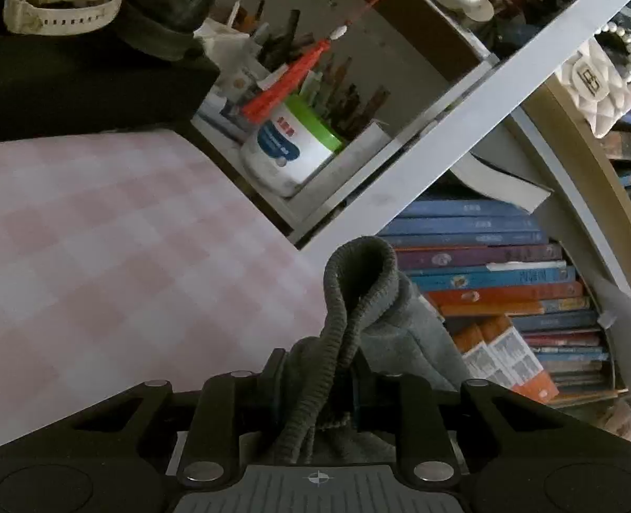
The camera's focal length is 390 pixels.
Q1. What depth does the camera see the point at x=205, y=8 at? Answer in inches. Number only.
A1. 10.9

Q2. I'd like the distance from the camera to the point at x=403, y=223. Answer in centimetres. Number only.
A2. 46.3

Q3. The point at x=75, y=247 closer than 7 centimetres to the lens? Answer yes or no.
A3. no

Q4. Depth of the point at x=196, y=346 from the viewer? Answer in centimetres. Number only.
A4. 19.5

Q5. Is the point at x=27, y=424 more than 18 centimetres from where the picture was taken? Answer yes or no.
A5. no

